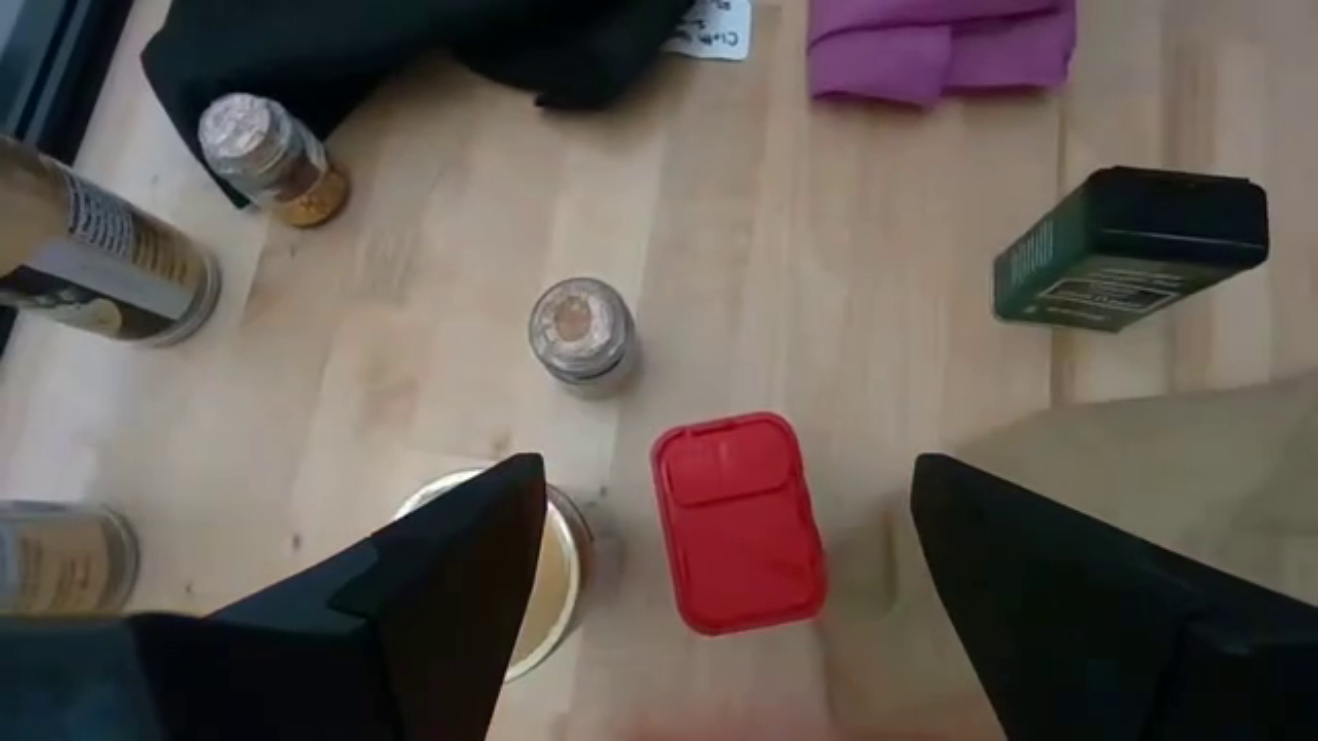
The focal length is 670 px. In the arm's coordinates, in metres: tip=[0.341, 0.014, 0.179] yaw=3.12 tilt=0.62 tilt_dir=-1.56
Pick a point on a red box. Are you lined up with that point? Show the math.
Red box: at (748, 573)
Where the gripper would land if lowered vertically: (704, 527)
Gap right in the image ≈ 0.013 m
Gap up in the image ≈ -0.014 m
Image right, in the arm's axes = (cos(yaw), sin(yaw)) = (cos(3.12), sin(3.12)) = (-1.000, 0.022)
Image up, in the arm's axes = (-sin(yaw), cos(yaw)) = (-0.022, -1.000)
Move = gap right × image right + gap up × image up = 0.013 × (-1.000, 0.022) + (-0.014) × (-0.022, -1.000) = (-0.013, 0.014) m
Target = tip + move = (0.341, 0.014) + (-0.013, 0.014) = (0.328, 0.028) m
Length of the move = √((-0.013)² + 0.014²) = 0.019 m
Lined up (within 0.02 m)? 0.019 < 0.02, so yes
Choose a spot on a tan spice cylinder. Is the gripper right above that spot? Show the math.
Tan spice cylinder: at (103, 268)
Where the gripper would land if lowered vertically: (704, 527)
Gap right in the image ≈ -0.234 m
Gap up in the image ≈ 0.100 m
Image right, in the arm's axes = (cos(yaw), sin(yaw)) = (cos(3.12), sin(3.12)) = (-1.000, 0.022)
Image up, in the arm's axes = (-sin(yaw), cos(yaw)) = (-0.022, -1.000)
Move = gap right × image right + gap up × image up = -0.234 × (-1.000, 0.022) + 0.100 × (-0.022, -1.000) = (0.232, -0.105) m
Target = tip + move = (0.341, 0.014) + (0.232, -0.105) = (0.573, -0.091) m
Length of the move = √(0.232² + (-0.105)²) = 0.255 m
Lined up (within 0.02 m)? 0.255 ≥ 0.02, so no
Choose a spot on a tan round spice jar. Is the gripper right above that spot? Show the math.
Tan round spice jar: at (262, 151)
Where the gripper would land if lowered vertically: (704, 527)
Gap right in the image ≈ -0.180 m
Gap up in the image ≈ 0.153 m
Image right, in the arm's axes = (cos(yaw), sin(yaw)) = (cos(3.12), sin(3.12)) = (-1.000, 0.022)
Image up, in the arm's axes = (-sin(yaw), cos(yaw)) = (-0.022, -1.000)
Move = gap right × image right + gap up × image up = -0.180 × (-1.000, 0.022) + 0.153 × (-0.022, -1.000) = (0.177, -0.157) m
Target = tip + move = (0.341, 0.014) + (0.177, -0.157) = (0.518, -0.143) m
Length of the move = √(0.177² + (-0.157)²) = 0.237 m
Lined up (within 0.02 m)? 0.237 ≥ 0.02, so no
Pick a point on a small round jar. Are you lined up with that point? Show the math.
Small round jar: at (583, 326)
Where the gripper would land if lowered vertically: (704, 527)
Gap right in the image ≈ -0.044 m
Gap up in the image ≈ 0.074 m
Image right, in the arm's axes = (cos(yaw), sin(yaw)) = (cos(3.12), sin(3.12)) = (-1.000, 0.022)
Image up, in the arm's axes = (-sin(yaw), cos(yaw)) = (-0.022, -1.000)
Move = gap right × image right + gap up × image up = -0.044 × (-1.000, 0.022) + 0.074 × (-0.022, -1.000) = (0.042, -0.075) m
Target = tip + move = (0.341, 0.014) + (0.042, -0.075) = (0.383, -0.061) m
Length of the move = √(0.042² + (-0.075)²) = 0.086 m
Lined up (within 0.02 m)? 0.086 ≥ 0.02, so no
